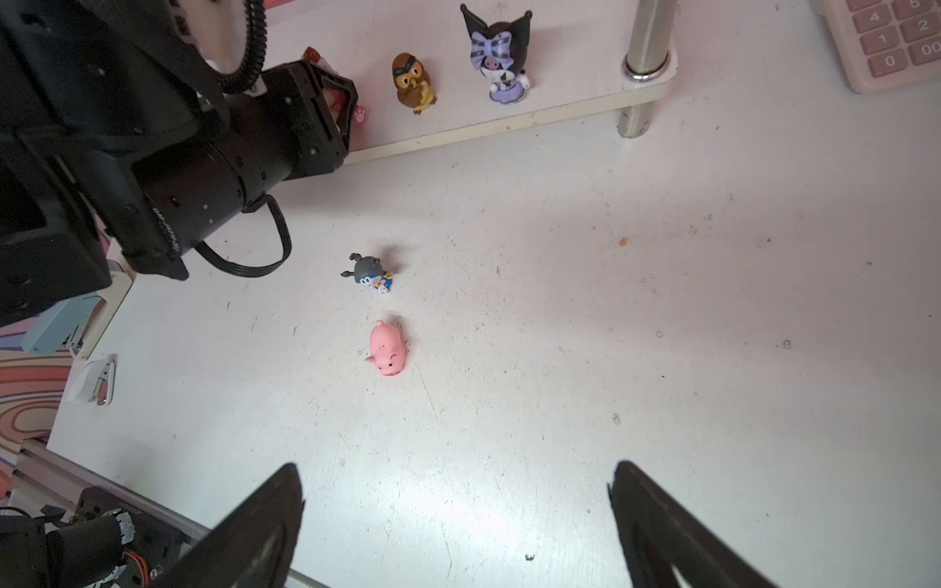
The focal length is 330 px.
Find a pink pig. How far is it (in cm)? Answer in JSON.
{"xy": [387, 348], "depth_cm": 31.8}
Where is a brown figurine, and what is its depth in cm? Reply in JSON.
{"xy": [413, 82], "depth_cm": 28.0}
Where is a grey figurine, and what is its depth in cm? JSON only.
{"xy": [367, 272], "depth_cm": 32.7}
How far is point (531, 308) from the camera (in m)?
0.304
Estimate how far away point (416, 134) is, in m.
0.307
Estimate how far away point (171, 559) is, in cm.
37.1
